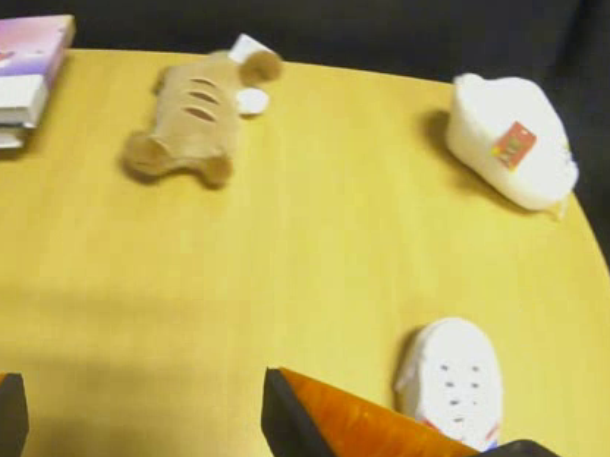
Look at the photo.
Query: The spot at (138, 279) or the spot at (203, 396): which one is nearer the camera?
A. the spot at (203, 396) B. the spot at (138, 279)
Result: A
Query: How far away does the spot at (342, 28) sit from the point where this was shot?
A. 355 millimetres B. 749 millimetres
Result: B
Query: Could you estimate how far the spot at (115, 384) is from the camera?
A. 509 millimetres B. 328 millimetres C. 212 millimetres D. 790 millimetres
Result: B
